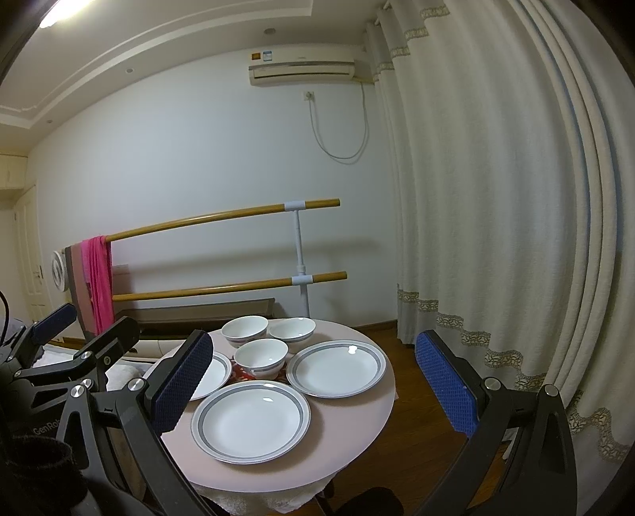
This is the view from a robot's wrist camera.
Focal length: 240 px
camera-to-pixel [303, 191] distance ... 1.65m
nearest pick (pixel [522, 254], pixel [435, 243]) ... pixel [522, 254]
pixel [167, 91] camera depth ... 1.33m
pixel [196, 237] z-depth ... 1.62m
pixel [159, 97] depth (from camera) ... 1.33m
